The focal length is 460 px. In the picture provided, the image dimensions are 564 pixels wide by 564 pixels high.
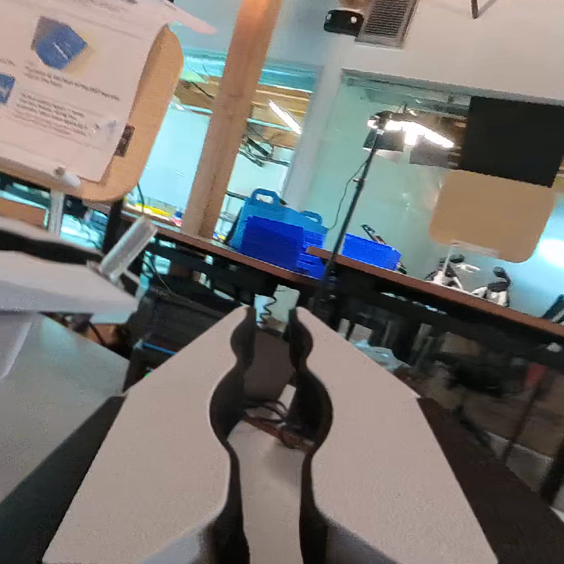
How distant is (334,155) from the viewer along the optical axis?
4.266 metres

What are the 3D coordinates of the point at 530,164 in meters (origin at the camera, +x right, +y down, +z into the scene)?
(0.738, -0.327, 1.447)

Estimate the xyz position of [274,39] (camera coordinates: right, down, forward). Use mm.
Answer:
(-86, -2077, 4458)

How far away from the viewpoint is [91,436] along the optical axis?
0.269ft

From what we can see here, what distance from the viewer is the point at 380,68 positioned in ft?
13.287

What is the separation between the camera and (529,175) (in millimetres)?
1467

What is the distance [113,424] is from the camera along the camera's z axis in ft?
0.279

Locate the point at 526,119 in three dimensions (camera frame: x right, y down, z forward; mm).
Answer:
(686, -435, 1391)

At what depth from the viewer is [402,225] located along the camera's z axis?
12.860ft

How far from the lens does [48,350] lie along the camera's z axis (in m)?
0.438

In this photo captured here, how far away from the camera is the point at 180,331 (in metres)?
0.425

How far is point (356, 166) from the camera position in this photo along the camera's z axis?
420.2 centimetres
